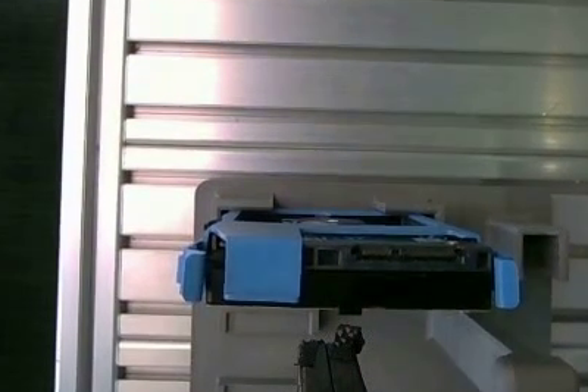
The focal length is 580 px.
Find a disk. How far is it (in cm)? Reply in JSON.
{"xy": [352, 265], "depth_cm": 20.2}
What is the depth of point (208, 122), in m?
0.36
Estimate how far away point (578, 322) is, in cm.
35.6
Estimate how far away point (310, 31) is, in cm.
35.8
